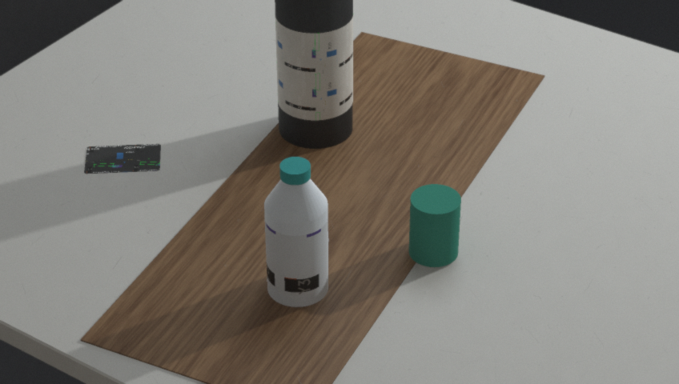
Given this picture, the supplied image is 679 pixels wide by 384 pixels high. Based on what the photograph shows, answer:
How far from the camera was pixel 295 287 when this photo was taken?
153.9cm

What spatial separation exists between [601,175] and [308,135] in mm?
338

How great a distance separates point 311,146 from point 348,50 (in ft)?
0.415

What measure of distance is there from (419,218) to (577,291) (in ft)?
0.589

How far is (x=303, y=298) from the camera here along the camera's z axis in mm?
1548

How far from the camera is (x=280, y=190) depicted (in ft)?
4.903

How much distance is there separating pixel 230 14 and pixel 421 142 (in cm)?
38.9

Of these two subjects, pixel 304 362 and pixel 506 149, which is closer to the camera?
pixel 304 362

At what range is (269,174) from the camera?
174.0 cm

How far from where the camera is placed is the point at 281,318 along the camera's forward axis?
1.539 metres

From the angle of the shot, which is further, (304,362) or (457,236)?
(457,236)

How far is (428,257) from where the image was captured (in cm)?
159.8

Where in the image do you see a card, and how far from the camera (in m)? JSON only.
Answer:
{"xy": [122, 158], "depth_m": 1.768}

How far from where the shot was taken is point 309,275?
5.029 feet

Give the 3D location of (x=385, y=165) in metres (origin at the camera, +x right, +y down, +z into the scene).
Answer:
(0.053, -0.031, 1.755)

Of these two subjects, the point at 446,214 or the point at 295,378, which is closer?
the point at 295,378

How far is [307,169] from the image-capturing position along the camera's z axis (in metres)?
1.483

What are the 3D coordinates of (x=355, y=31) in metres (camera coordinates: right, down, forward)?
(0.021, -0.210, 2.002)
